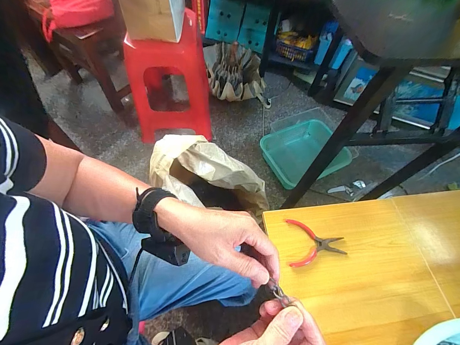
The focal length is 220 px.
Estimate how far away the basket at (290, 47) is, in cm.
126.1
